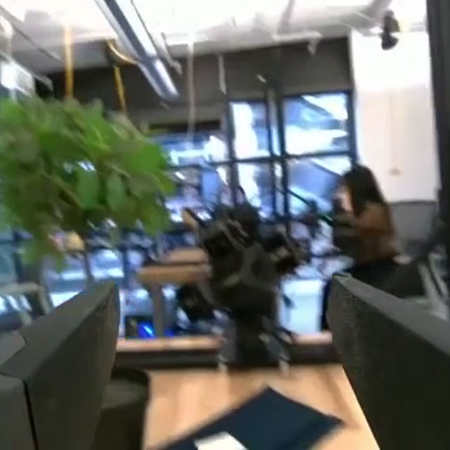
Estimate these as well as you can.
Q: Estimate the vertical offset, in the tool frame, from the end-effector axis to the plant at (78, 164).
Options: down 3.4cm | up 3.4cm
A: down 3.4cm
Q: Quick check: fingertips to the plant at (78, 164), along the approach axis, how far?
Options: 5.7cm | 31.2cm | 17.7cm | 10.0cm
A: 31.2cm
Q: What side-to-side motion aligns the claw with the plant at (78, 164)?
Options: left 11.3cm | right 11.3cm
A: left 11.3cm
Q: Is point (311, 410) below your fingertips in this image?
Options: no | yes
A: yes
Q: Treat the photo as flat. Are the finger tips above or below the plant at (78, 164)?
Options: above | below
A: below
